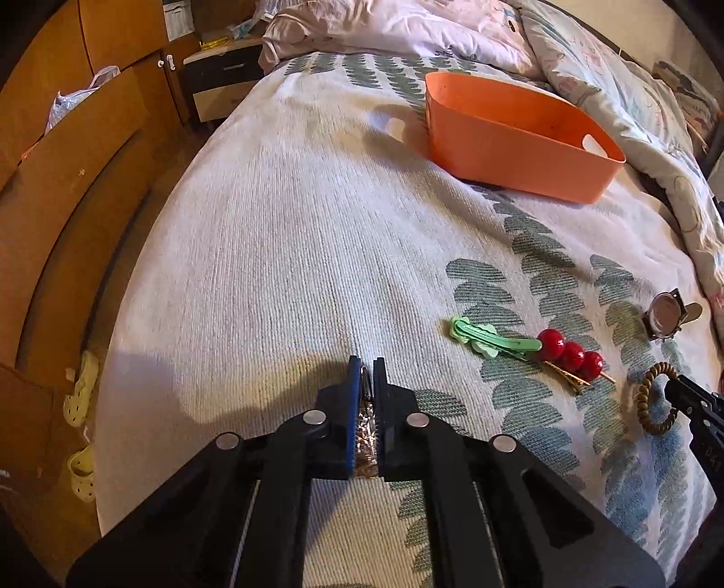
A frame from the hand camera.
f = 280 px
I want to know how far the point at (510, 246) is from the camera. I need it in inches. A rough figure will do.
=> 7 inches
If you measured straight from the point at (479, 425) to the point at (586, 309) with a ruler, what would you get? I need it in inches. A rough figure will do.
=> 5 inches
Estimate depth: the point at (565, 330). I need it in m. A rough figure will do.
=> 0.15 metres
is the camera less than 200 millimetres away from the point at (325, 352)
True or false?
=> true
